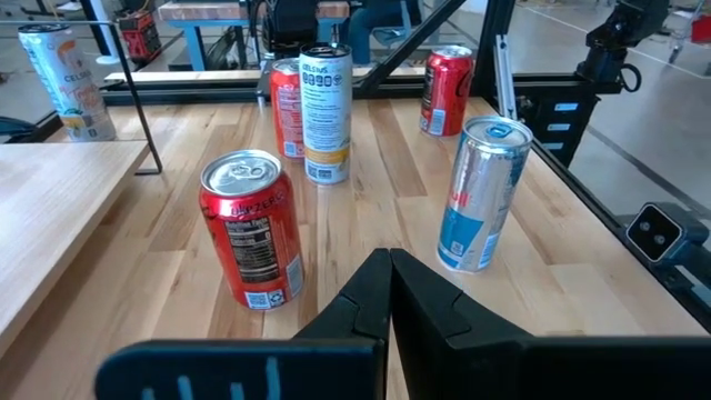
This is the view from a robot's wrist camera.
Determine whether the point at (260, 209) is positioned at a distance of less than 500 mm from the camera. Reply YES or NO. YES
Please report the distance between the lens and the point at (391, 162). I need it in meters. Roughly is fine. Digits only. 0.50
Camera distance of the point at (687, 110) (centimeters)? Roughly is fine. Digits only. 262
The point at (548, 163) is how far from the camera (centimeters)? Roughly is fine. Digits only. 50
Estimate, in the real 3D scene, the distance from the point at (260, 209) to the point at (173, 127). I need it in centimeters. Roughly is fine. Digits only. 44
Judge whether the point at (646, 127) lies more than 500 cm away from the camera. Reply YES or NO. NO
